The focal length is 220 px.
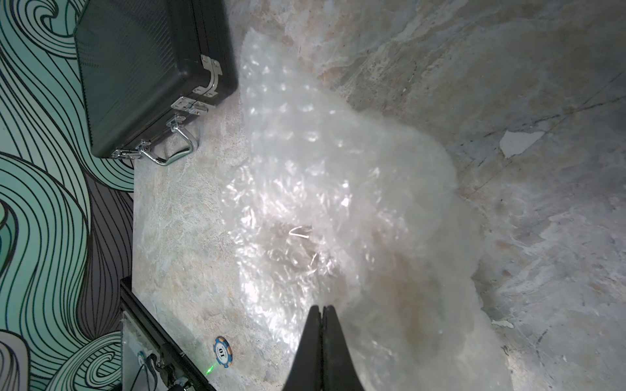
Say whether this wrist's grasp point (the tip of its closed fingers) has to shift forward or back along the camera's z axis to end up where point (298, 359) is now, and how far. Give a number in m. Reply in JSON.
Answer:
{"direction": "back", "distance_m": 0.029}

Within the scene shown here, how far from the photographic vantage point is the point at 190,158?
0.324m

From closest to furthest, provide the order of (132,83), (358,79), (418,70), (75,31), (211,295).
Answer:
(418,70) → (358,79) → (132,83) → (211,295) → (75,31)

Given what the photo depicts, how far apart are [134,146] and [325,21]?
0.336 m

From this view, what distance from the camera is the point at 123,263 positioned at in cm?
51.0

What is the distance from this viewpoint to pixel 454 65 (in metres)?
0.153

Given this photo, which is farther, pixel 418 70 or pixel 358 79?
pixel 358 79

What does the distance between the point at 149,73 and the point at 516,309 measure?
1.276 feet

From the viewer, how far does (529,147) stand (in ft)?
0.447

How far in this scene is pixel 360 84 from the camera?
0.616 ft

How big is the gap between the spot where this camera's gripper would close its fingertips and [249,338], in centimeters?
25.4

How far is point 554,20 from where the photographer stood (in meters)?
0.127

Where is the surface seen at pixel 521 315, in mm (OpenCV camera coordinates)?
(133, 75, 144)

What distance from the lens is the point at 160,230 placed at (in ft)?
1.291

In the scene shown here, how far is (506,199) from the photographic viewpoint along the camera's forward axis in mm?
144

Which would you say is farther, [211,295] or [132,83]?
[211,295]

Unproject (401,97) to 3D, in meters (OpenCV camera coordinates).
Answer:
(0.065, -0.070, 0.172)

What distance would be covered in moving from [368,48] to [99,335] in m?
0.769

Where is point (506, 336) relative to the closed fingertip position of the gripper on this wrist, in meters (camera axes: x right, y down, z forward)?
(0.127, 0.040, 0.054)

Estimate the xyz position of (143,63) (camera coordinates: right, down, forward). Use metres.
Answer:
(-0.200, -0.139, 0.251)

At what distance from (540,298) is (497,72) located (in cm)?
13.7

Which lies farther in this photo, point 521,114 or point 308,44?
point 308,44

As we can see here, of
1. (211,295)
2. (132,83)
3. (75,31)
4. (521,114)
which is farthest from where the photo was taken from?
(75,31)

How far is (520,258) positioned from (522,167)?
2.16 inches

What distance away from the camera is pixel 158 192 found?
0.384 meters

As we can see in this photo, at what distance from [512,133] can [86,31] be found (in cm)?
56.0

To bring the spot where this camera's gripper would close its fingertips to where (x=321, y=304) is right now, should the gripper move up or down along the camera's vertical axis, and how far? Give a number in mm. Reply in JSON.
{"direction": "down", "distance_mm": 50}
